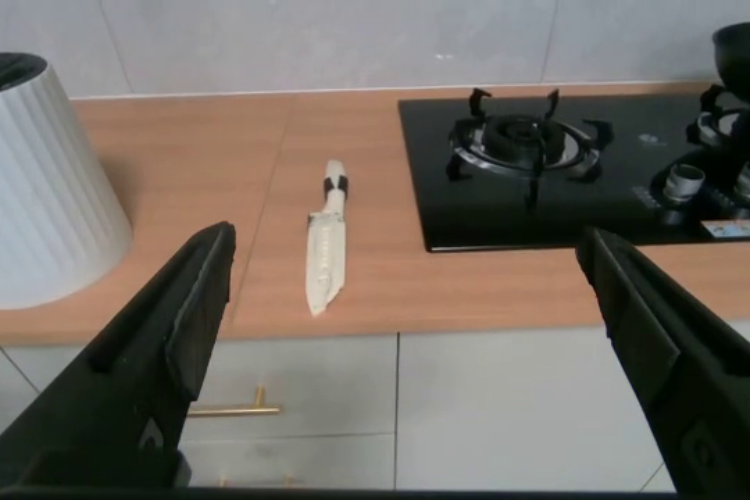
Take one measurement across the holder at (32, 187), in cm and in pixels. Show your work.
True size ≈ 23.3 cm
Endpoints: (32, 54), (32, 306)
Size in the image = 306 − 54 = 252 px
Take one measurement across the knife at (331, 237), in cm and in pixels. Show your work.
True size ≈ 4.2 cm
Endpoints: (308, 237), (345, 238)
Size in the image = √((345 − 308)² + (238 − 237)²) = 37 px
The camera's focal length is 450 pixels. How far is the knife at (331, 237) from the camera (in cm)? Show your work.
Distance from the camera = focal length × true size ÷ size in the image = 450 × 4.2 ÷ 37 = 51.1 cm
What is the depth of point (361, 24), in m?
0.795
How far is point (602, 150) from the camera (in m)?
0.660
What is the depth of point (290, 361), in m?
0.465
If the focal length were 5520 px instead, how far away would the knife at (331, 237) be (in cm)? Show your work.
Distance from the camera = focal length × true size ÷ size in the image = 5520 × 4.2 ÷ 37 = 626.6 cm
